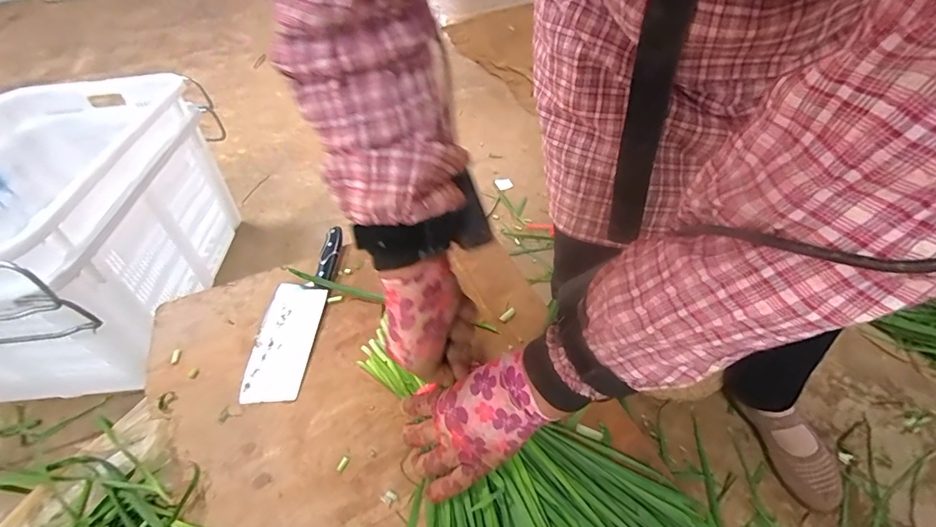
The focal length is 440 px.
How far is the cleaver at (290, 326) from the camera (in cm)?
59.8
